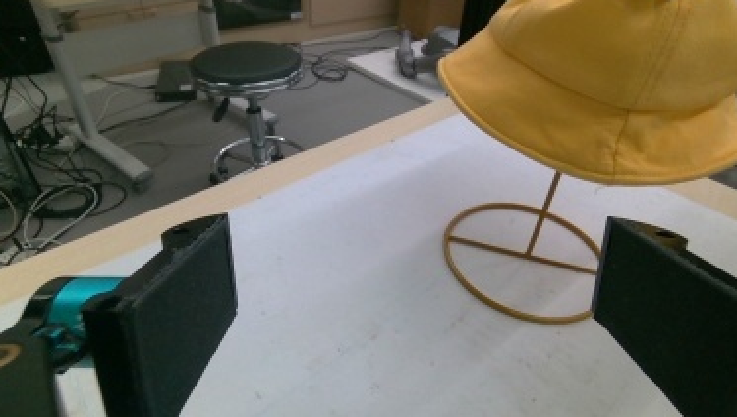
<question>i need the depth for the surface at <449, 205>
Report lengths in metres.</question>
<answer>0.469 m</answer>
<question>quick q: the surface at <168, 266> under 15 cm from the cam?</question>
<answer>yes</answer>
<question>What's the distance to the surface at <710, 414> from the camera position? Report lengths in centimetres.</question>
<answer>6.6 cm</answer>
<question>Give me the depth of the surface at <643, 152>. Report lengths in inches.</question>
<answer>9.4 in</answer>
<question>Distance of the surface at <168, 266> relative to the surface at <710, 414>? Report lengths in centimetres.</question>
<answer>9.2 cm</answer>
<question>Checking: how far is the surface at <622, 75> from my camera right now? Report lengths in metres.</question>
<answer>0.223 m</answer>
